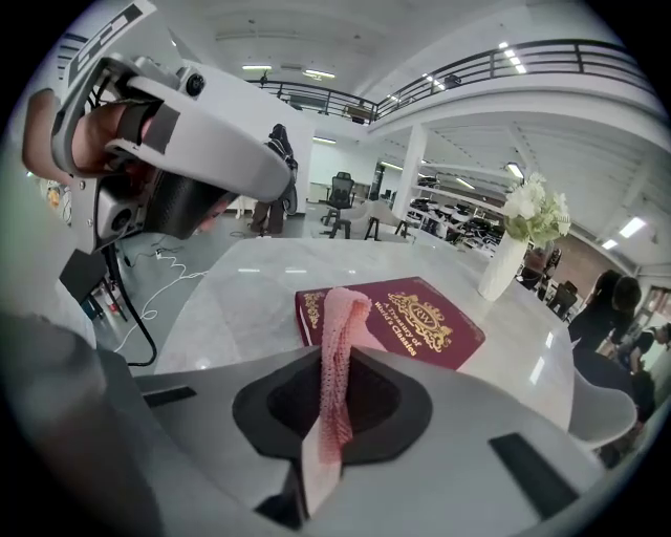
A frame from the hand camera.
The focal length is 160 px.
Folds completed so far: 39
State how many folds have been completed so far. 39 folds have been completed so far.
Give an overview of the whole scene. A fisheye view looks past a gripper holding a strip of pink cloth towards a pale table with a maroon book and a white vase of flowers. Another gripper-like device, held by a hand, is at the upper left. Behind them is a bright, open workspace with chairs, cluttered shelves, people and a railed upper level.
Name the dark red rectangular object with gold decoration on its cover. A hardcover book
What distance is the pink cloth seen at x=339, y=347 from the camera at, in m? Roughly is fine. The pink cloth seen at x=339, y=347 sits about 0.09 m away.
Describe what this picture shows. A gripper holds a pink textured cloth above a white table with a dark red book and a vase of flowers, in a large open room.
